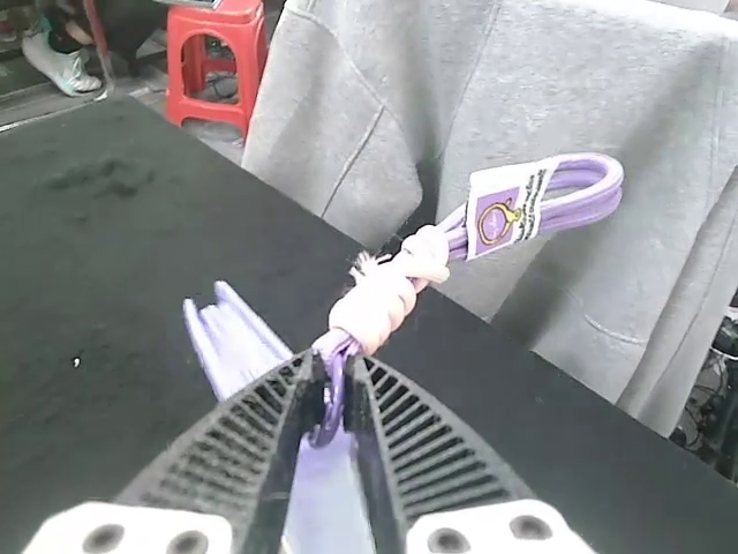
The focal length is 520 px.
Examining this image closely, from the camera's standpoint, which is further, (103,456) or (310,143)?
(310,143)

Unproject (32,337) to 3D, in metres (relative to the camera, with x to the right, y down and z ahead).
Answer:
(-0.261, 0.045, 0.392)

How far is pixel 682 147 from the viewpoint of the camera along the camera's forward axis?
1.527 feet

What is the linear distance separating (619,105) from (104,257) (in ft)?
1.547

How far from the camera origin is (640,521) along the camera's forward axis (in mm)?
385

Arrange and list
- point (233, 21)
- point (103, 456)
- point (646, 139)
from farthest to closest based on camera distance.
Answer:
point (233, 21) → point (646, 139) → point (103, 456)

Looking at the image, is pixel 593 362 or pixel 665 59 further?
pixel 593 362

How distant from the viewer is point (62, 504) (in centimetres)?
32.3

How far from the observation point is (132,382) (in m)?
0.383

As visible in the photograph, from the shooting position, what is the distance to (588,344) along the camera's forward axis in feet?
1.963

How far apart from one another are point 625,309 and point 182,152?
502 mm

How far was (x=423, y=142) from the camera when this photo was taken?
1.896 feet

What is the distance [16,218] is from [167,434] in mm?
258

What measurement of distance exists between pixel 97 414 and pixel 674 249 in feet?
1.674

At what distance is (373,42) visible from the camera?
502 mm

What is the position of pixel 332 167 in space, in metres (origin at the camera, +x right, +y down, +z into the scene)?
(-0.054, -0.126, 0.596)

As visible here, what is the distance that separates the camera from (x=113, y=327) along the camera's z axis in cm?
40.9
